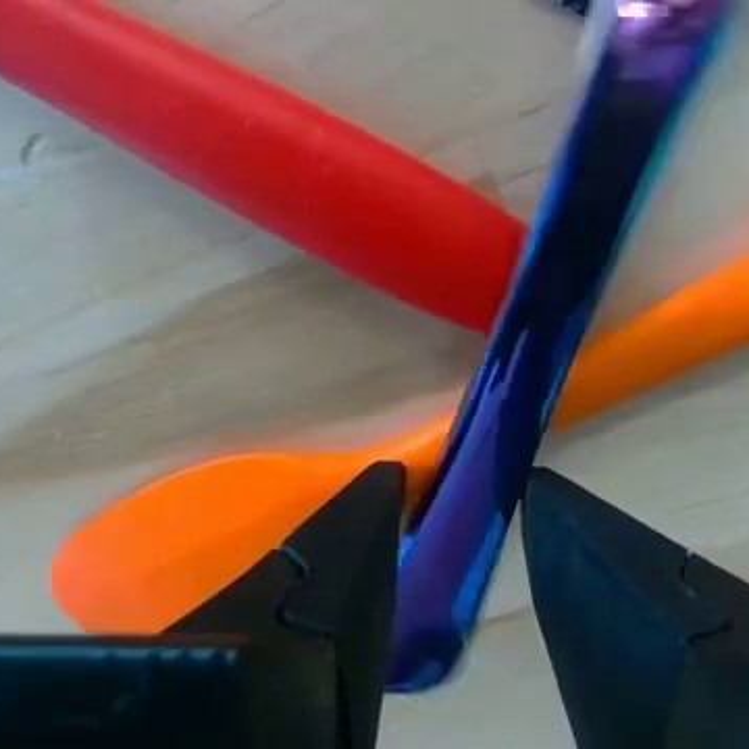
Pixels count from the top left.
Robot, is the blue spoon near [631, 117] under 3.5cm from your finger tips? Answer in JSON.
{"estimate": false}
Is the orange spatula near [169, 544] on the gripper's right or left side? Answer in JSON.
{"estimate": "left"}
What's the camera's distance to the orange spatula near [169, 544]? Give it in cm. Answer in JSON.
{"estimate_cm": 11}
